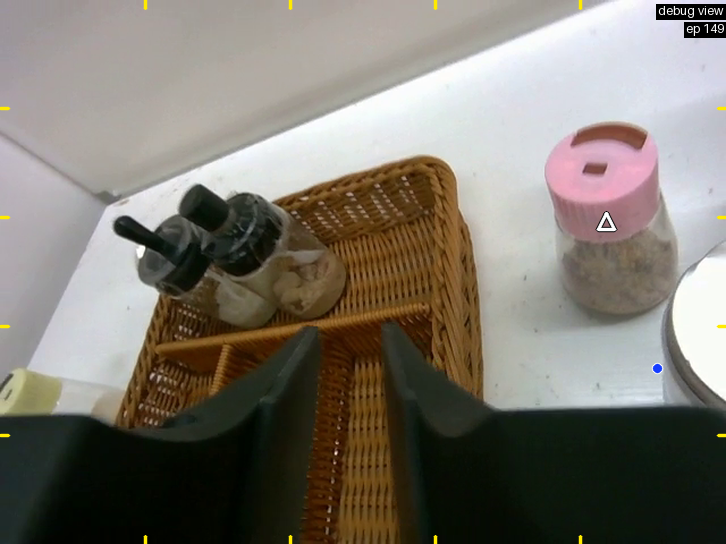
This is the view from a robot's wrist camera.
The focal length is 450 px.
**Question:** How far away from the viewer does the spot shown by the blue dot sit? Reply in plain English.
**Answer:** The camera is 24.3 centimetres from the spot shown by the blue dot.

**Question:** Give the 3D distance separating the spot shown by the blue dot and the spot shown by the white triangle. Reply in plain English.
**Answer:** Estimated: 10.1 centimetres.

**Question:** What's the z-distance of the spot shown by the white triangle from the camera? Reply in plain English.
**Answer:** 20.0 centimetres or so.

